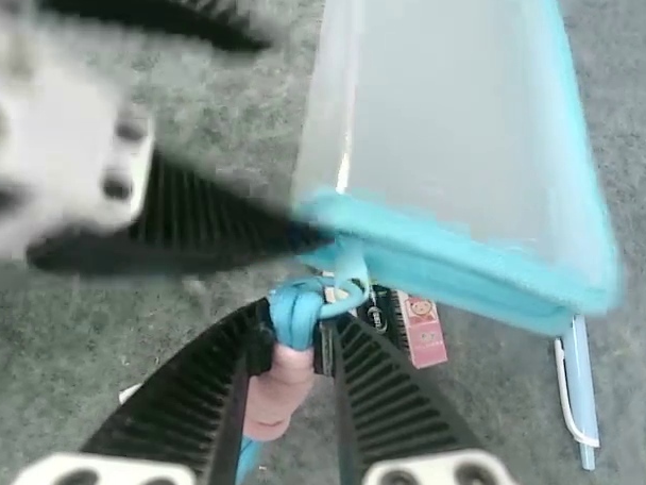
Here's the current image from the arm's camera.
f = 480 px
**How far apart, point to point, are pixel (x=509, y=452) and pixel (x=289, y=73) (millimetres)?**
approximately 209 mm

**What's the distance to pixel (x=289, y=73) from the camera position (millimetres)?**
approximately 243 mm

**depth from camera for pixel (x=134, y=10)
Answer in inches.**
approximately 4.2 in

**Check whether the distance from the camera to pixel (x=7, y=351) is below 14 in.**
yes

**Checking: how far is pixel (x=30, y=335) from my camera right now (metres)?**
approximately 0.200 m

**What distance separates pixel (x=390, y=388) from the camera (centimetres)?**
approximately 9.8 cm

